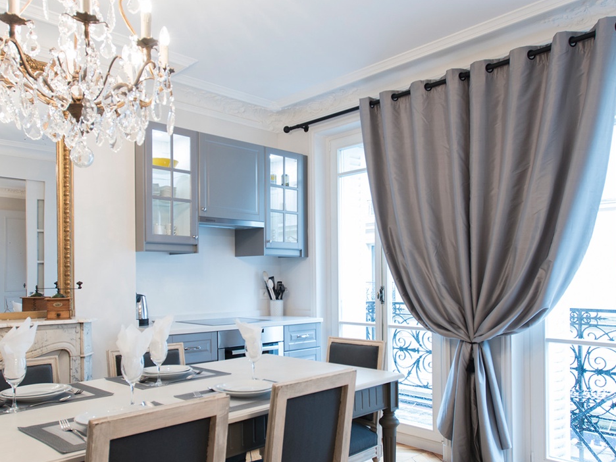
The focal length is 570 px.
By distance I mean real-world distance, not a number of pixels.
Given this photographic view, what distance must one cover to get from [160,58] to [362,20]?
149cm

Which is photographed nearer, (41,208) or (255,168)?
(41,208)

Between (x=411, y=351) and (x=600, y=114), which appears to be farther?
(x=411, y=351)

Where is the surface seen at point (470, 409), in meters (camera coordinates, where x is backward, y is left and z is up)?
(-3.39, -0.95, -1.03)

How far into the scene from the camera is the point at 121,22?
11.0ft

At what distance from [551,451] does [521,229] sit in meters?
1.29

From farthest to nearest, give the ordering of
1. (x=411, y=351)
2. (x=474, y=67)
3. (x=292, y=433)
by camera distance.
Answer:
1. (x=411, y=351)
2. (x=474, y=67)
3. (x=292, y=433)

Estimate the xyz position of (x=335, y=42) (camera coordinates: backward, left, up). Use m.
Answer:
(-3.61, -0.18, 1.20)

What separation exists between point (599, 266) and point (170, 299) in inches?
116

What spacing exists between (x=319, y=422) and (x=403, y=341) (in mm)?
2319

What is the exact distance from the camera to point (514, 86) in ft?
10.6

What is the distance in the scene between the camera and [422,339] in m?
4.12

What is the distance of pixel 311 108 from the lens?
15.6 ft

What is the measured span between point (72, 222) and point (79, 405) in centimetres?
169

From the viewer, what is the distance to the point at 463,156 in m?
3.53

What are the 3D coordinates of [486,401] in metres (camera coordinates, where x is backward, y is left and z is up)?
(-3.32, -1.01, -0.97)

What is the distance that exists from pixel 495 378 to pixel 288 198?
2154 millimetres

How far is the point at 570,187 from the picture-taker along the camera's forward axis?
3004 mm

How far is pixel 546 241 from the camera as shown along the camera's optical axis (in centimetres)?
316

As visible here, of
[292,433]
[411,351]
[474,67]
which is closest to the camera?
[292,433]

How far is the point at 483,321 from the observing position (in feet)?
11.1

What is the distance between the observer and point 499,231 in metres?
3.30

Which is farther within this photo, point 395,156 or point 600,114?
point 395,156
